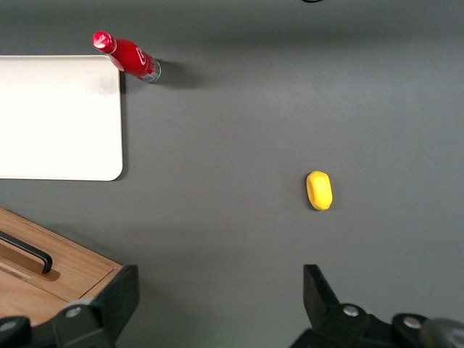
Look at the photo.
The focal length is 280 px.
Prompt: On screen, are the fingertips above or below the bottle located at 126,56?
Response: Below

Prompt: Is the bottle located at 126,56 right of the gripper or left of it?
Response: Left

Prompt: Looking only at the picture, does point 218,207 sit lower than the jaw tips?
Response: No

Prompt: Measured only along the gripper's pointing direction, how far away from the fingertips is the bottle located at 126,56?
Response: 33.1 cm

